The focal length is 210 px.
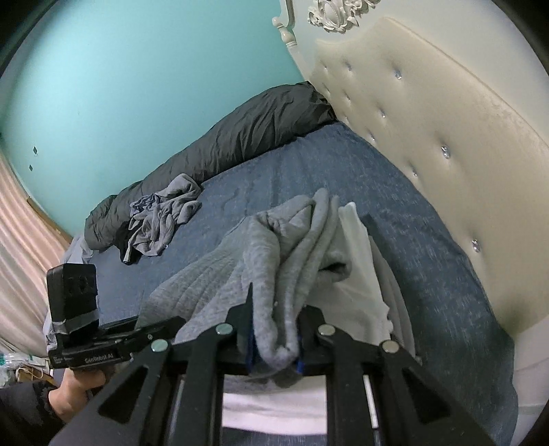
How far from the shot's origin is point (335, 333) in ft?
0.243

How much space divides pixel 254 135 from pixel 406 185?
0.609 metres

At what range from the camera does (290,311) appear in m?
0.088

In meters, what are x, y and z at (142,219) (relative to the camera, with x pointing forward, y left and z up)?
(0.884, 0.641, 0.075)

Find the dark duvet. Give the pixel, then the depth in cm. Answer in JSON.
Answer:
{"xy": [233, 137], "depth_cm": 78.7}

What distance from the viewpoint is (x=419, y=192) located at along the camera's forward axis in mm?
328

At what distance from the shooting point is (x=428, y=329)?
0.198 metres

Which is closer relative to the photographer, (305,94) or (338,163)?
(338,163)

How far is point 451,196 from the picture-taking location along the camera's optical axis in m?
0.232

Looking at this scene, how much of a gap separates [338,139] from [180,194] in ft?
2.260

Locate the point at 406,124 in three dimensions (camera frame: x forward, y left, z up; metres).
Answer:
(0.271, -0.228, 0.190)

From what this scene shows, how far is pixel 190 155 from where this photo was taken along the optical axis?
89.2cm

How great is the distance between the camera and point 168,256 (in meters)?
0.682

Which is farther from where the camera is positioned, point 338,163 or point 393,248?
point 338,163

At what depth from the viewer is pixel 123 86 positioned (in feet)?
2.493

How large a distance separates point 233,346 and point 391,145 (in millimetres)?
471

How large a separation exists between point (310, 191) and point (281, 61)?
2.756ft

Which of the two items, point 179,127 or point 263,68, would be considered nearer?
point 263,68
